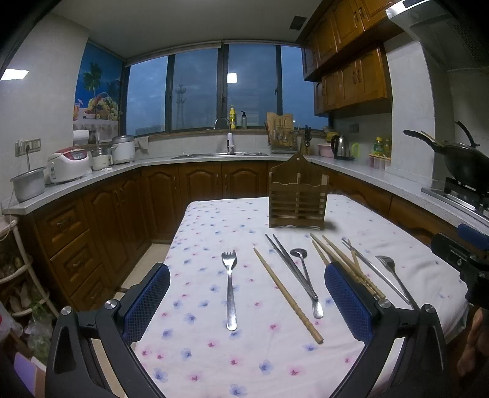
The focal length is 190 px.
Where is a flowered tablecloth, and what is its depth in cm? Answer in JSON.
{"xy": [214, 352], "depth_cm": 15.3}
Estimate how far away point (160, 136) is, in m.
1.78
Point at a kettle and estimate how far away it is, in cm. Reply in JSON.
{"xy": [340, 147], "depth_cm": 147.7}
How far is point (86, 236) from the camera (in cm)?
76.3
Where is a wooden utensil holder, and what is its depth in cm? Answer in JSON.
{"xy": [298, 196], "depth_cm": 39.6}
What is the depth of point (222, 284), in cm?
26.3
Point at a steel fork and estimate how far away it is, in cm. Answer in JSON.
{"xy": [229, 289], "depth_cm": 25.2}
